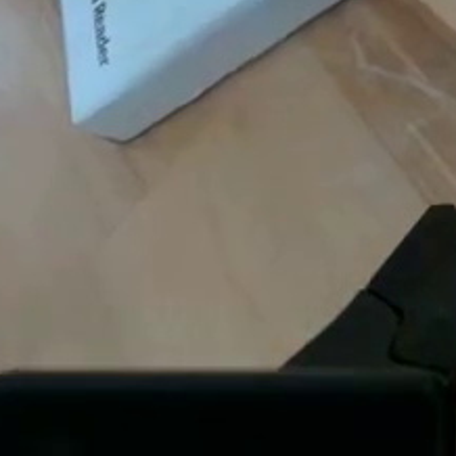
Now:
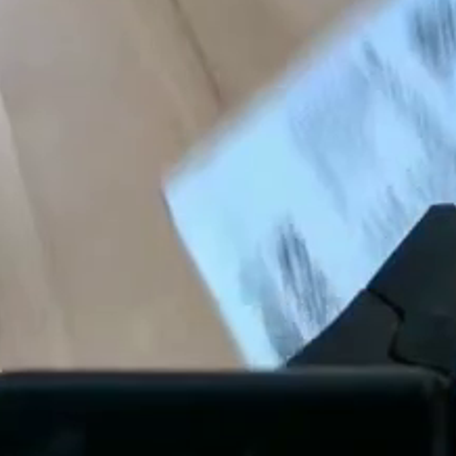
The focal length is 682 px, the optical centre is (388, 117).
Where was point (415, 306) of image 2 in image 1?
on the gripper
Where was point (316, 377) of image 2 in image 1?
on the gripper
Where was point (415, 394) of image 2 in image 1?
on the gripper
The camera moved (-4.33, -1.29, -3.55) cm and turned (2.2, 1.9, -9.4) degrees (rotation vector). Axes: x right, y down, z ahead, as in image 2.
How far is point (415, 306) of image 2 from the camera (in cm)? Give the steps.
Same point in image 1: it moves with the camera, so can't triangulate
Depth by eye ~ 7.1 cm
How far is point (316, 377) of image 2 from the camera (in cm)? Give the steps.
Same point in image 1: it moves with the camera, so can't triangulate
Depth by eye ~ 3.5 cm
